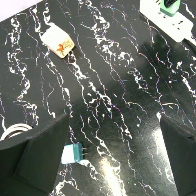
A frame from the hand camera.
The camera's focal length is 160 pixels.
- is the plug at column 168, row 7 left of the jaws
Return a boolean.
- false
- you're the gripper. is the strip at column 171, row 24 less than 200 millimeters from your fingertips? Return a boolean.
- false
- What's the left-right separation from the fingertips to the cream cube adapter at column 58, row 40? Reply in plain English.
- It's 152 millimeters to the left.
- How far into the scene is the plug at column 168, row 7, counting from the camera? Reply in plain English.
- Looks like 370 millimeters.
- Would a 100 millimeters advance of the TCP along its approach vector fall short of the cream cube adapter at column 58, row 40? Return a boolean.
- true
